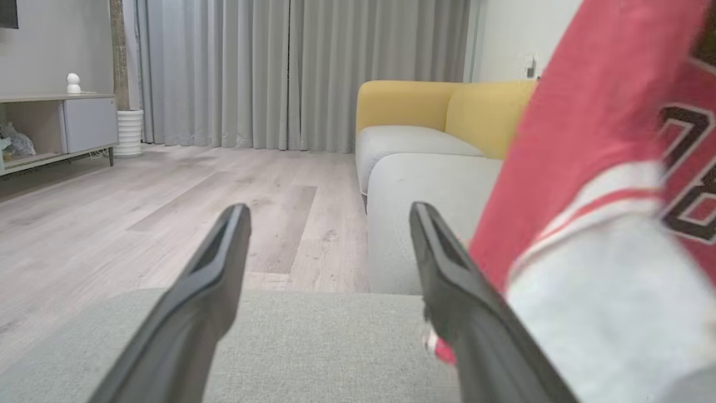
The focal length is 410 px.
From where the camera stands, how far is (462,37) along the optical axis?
3.521m

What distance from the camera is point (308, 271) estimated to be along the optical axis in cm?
134.9

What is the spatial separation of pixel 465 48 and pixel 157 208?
286.4 cm

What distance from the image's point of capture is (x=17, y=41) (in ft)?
7.009

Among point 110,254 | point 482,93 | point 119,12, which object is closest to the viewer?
point 110,254

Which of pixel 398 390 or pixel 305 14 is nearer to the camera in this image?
pixel 398 390

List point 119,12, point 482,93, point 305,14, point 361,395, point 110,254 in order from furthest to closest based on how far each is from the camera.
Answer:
point 305,14
point 119,12
point 482,93
point 110,254
point 361,395

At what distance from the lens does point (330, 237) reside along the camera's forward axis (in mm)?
1662

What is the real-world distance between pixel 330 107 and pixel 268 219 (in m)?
2.017

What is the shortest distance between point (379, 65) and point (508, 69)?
126.6cm

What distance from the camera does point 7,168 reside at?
1786 mm

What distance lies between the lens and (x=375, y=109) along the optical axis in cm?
287.0

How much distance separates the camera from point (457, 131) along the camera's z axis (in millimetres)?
2494

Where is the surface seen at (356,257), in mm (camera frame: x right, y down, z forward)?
(-6, 203, 1487)

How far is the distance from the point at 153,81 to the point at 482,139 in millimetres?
2935

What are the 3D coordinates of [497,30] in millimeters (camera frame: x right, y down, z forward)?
(954, -1174, 2804)

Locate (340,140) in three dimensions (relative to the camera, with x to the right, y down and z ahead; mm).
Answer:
(-164, -558, 3699)

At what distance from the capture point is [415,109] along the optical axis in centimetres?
282.0

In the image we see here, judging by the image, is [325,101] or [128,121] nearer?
[128,121]

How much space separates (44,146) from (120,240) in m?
1.194

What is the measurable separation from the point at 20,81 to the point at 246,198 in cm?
155.9

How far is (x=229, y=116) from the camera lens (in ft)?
11.778

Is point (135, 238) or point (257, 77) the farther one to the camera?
point (257, 77)
